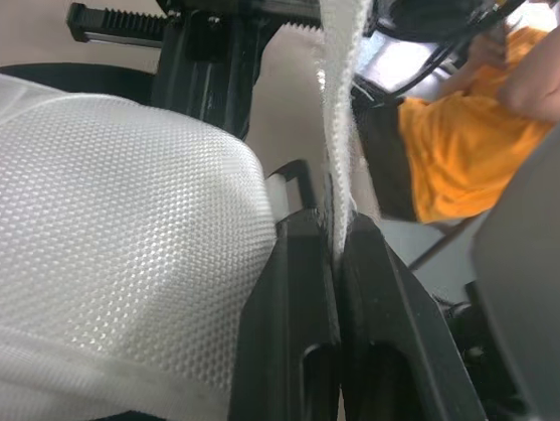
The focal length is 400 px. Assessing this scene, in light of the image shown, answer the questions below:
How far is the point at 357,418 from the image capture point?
0.206ft

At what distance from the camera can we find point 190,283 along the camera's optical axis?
0.253ft

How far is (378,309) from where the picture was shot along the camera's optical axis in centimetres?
6.0

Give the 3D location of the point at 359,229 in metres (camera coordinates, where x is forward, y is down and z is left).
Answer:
(0.074, 0.003, -0.015)

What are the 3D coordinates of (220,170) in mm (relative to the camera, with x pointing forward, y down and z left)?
(102, -10, 15)

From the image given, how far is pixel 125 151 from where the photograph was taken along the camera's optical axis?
96 mm

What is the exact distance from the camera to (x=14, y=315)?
0.065m

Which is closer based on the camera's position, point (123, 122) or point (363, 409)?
point (363, 409)

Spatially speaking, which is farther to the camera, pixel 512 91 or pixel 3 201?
pixel 512 91

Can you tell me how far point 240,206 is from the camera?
0.096m

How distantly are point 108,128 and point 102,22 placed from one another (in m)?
0.085

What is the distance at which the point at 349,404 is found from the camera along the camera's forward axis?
63mm

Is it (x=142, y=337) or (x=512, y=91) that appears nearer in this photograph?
(x=142, y=337)

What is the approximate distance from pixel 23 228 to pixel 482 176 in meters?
0.907

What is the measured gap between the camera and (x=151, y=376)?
0.220ft

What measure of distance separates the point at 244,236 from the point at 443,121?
89.5 cm

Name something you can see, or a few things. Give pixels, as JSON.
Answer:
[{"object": "white strap", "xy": [340, 84]}]
